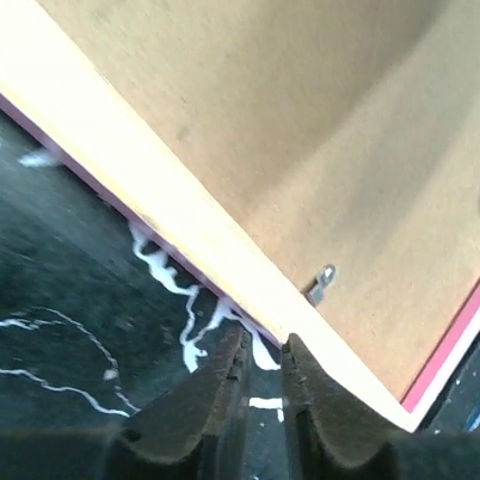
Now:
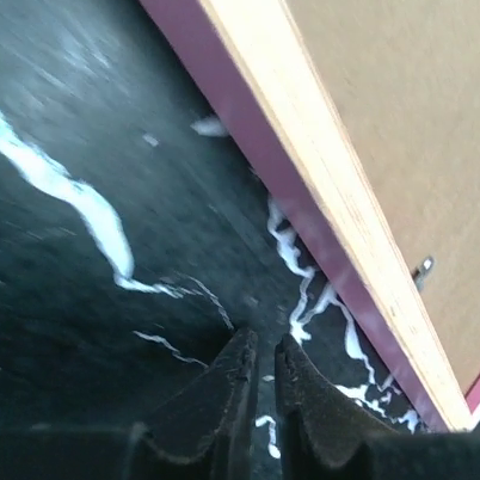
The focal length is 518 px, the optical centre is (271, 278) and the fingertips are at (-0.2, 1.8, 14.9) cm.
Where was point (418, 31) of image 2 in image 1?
[266, 43]
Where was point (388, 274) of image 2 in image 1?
[267, 287]
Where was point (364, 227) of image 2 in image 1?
[228, 247]
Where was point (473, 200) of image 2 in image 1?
[373, 203]
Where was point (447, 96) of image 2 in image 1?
[317, 104]
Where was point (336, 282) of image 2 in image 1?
[225, 297]
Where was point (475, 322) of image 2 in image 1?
[403, 323]
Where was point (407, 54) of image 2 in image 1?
[257, 67]
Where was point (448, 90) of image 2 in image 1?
[317, 98]
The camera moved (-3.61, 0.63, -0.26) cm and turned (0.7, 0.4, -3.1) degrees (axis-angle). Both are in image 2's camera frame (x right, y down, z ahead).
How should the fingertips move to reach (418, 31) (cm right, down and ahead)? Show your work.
In image 1: (266, 43)
Lens distortion: small
With the camera's turn undone = (266, 43) rotated by (-0.7, -0.4, 3.1) degrees = (275, 51)
Shift in x = 275 - 418 = -143 px
Pixels from centre = 275 - 271 = 4 px
Depth = (focal length × move right - pixels from centre × move ahead) / shift = (518 × (-3.61) - 4 × (-0.26)) / (-143) = (-1869.98 - (-1.04)) / (-143) = -1868.94 / (-143) = 13.1 cm
Right of the camera = (x - centre x) × depth / focal length = (418 - 271) × 13.1 / 518 = 3.7 cm
Down from the camera = (y - centre y) × depth / focal length = (31 - 278) × 13.1 / 518 = -6.2 cm
Offset = (right, down, depth) - fingertips = (3.7, -6.2, 13.1) - (-0.2, 1.8, 14.9) = (3.9, -8.0, -1.8) cm
Between the fingers? no
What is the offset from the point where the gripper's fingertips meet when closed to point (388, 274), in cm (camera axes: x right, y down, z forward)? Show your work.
In image 1: (267, 287)
Lens distortion: small
With the camera's turn undone = (267, 287) rotated by (-0.7, -0.4, 3.1) degrees = (263, 293)
Shift in x = 263 - 388 = -125 px
Pixels from centre = 263 - 271 = -8 px
Depth = (focal length × move right - pixels from centre × move ahead) / shift = (518 × (-3.61) - (-8) × (-0.26)) / (-125) = (-1869.98 - 2.08) / (-125) = -1872.06 / (-125) = 15.0 cm
Right of the camera = (x - centre x) × depth / focal length = (388 - 271) × 15.0 / 518 = 3.4 cm
Down from the camera = (y - centre y) × depth / focal length = (274 - 278) × 15.0 / 518 = -0.1 cm
Offset = (right, down, depth) - fingertips = (3.4, -0.1, 15.0) - (-0.2, 1.8, 14.9) = (3.6, -1.9, 0.1) cm
Between the fingers? no
